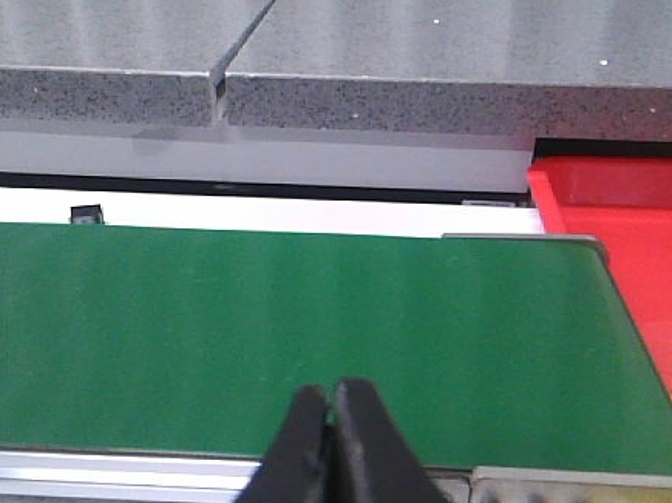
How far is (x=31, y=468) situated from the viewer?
0.826 ft

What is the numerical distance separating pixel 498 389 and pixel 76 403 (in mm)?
150

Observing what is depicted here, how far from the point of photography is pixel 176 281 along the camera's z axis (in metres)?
0.336

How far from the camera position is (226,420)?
0.262 m

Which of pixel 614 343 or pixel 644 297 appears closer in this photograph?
pixel 614 343

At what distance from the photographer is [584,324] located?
0.312 metres

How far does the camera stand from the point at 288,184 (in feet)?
1.867

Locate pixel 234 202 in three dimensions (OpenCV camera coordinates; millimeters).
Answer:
(-75, -36, 556)

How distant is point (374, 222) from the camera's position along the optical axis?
20.94 inches

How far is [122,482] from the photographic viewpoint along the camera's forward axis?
253 millimetres

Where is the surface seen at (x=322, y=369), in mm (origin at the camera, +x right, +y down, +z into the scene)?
(-5, 44, 286)

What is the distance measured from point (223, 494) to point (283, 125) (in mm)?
323

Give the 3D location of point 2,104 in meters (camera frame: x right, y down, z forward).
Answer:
(-0.232, -0.102, 0.528)

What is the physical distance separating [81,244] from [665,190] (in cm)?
39.6

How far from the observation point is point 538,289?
1.096 ft

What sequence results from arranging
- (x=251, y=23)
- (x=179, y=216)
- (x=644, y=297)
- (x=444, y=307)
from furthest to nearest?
(x=251, y=23) > (x=179, y=216) > (x=644, y=297) > (x=444, y=307)

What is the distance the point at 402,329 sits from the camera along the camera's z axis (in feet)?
1.010

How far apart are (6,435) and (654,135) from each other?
0.434 m

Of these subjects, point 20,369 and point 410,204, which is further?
point 410,204

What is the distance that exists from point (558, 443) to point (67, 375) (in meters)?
0.175

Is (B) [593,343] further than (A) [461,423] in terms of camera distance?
Yes

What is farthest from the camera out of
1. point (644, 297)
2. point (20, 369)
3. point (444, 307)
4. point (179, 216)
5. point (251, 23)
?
point (251, 23)

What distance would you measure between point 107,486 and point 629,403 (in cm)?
18.1
